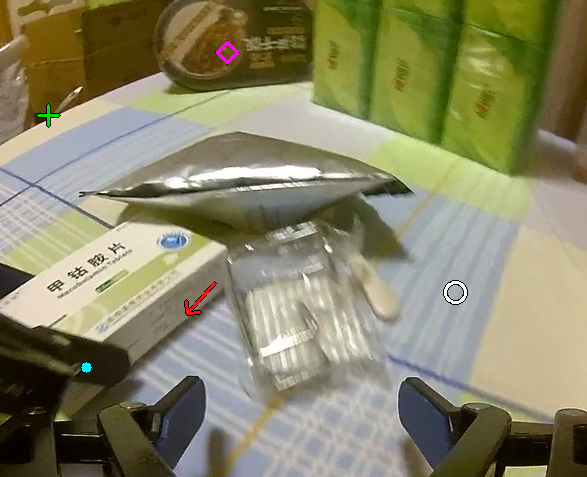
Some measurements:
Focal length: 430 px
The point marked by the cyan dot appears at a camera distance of 15 centimeters.
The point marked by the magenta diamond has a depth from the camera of 50 centimeters.
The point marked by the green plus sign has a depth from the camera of 103 centimeters.
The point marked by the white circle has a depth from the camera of 25 centimeters.
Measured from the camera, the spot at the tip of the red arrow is 22 centimeters away.
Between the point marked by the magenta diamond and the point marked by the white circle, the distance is 41 centimeters.
